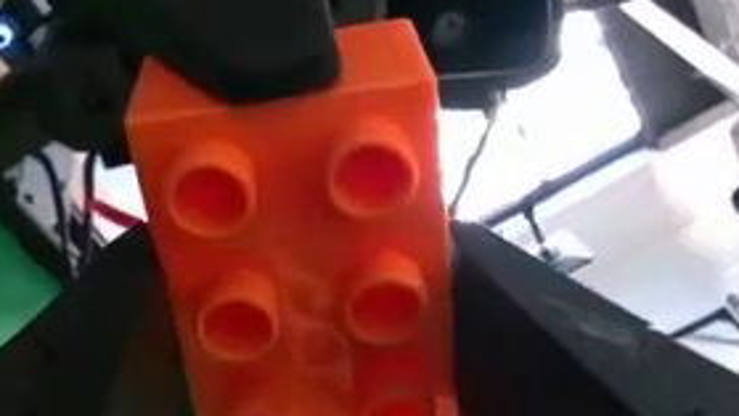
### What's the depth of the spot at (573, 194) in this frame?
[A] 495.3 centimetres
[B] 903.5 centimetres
A

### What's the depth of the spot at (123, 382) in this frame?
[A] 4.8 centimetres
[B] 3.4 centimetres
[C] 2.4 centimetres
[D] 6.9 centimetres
D

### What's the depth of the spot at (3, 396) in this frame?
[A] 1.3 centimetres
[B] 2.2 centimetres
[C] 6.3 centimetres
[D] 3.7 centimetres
C

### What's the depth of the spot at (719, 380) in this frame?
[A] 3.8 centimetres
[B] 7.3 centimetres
B

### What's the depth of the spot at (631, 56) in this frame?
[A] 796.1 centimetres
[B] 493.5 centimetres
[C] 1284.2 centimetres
B

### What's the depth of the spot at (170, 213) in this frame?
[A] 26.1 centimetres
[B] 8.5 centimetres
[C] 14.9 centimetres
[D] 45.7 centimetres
B

